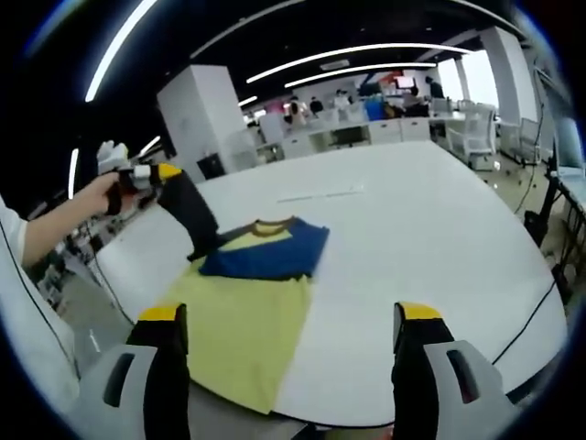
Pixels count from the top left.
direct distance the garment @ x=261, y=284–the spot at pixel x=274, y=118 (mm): 2532
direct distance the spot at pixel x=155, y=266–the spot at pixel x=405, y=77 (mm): 5749
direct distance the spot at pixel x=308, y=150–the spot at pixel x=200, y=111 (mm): 1861
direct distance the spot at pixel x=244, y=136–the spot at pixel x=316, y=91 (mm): 5407
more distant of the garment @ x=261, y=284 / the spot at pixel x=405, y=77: spot at pixel x=405, y=77
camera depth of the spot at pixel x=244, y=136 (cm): 267.7
